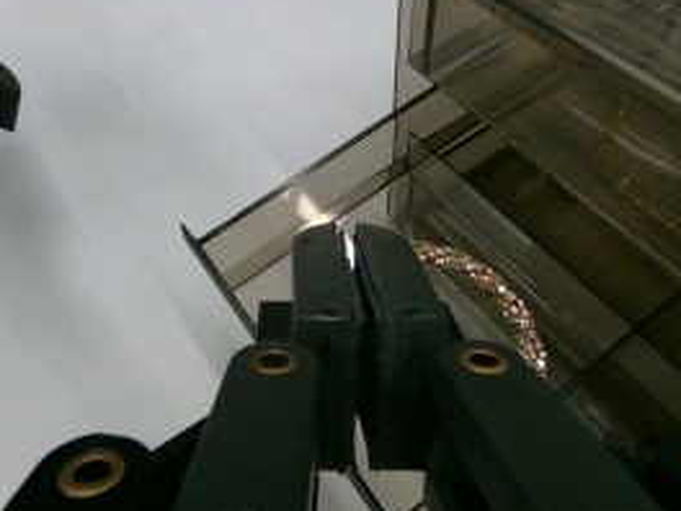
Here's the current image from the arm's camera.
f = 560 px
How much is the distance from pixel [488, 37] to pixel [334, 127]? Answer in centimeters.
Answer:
12.4 cm
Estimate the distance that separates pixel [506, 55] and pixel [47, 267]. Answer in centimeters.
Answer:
17.5 cm
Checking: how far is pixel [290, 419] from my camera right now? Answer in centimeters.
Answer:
6.1 cm
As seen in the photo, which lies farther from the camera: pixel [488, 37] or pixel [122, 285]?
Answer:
Pixel [122, 285]
